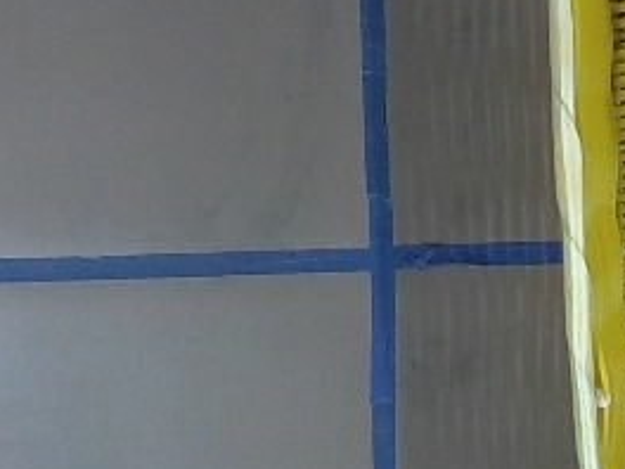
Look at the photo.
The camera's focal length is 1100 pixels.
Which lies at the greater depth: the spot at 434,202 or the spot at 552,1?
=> the spot at 434,202
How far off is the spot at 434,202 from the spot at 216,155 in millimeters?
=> 91 millimeters
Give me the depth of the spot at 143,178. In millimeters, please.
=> 455 millimeters
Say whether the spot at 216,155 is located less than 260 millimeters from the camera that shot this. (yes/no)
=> no
